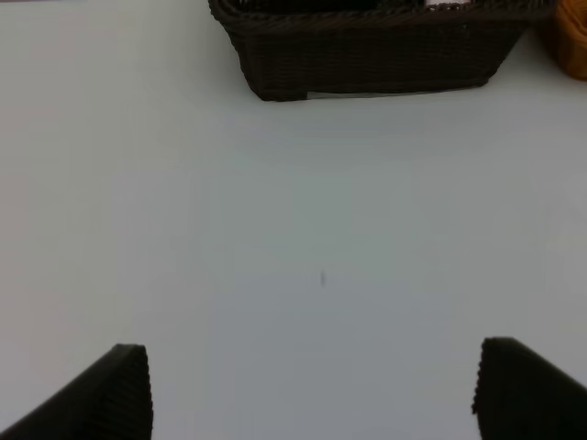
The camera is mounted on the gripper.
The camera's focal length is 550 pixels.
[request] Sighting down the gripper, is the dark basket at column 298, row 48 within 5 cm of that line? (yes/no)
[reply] yes
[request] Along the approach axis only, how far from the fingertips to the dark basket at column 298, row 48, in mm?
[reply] 399 mm
